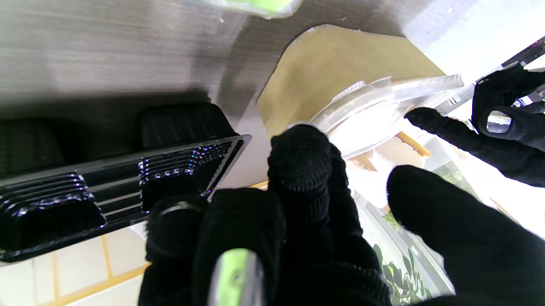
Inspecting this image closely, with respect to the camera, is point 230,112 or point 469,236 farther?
point 230,112

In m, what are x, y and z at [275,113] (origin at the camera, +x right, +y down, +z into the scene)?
(-0.002, -0.028, 0.172)

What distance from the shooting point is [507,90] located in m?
0.19

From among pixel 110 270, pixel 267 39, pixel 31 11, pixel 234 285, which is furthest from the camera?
pixel 110 270

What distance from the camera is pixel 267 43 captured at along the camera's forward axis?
0.459 ft

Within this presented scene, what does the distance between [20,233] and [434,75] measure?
0.33 meters

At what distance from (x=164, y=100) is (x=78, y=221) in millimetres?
150

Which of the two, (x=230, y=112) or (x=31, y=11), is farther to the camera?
(x=230, y=112)

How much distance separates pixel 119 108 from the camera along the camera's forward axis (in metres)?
0.13

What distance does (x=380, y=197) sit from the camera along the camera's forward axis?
23.58 inches

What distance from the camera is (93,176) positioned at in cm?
12.7

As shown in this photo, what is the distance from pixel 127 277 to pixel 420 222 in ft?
1.22

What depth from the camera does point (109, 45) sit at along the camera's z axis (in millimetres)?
97

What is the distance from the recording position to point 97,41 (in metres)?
0.09

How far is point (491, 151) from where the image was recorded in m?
0.18

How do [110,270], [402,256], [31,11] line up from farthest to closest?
[402,256]
[110,270]
[31,11]

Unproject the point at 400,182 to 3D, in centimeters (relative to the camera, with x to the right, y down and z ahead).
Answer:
(4.3, 1.1, 8.2)

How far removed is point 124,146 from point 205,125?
2.68 inches

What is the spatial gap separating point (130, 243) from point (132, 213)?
0.17 metres

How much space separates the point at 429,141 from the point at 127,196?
89.3 cm

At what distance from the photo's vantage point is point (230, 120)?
0.20 m

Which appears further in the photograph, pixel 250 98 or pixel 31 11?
pixel 250 98

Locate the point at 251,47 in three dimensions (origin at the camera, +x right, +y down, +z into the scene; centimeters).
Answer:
(-1.5, -6.1, 13.7)
